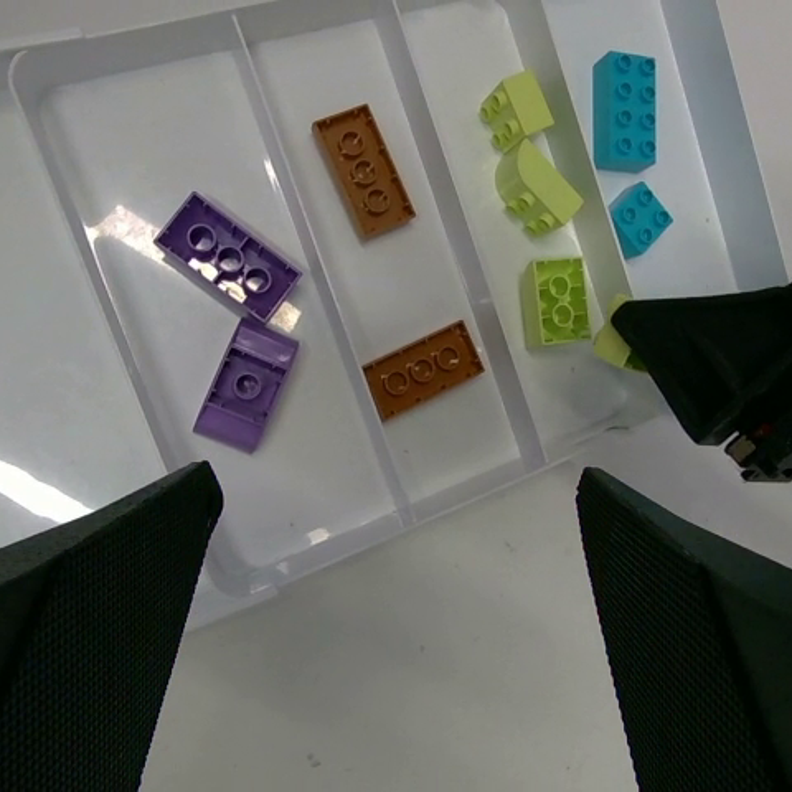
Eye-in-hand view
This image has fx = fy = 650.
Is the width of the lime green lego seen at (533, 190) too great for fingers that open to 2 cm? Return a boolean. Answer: true
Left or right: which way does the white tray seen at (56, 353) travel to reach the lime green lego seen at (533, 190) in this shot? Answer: right
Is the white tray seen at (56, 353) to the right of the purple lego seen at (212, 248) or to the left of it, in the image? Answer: left
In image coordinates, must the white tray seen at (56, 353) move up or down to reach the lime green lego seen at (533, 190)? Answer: up
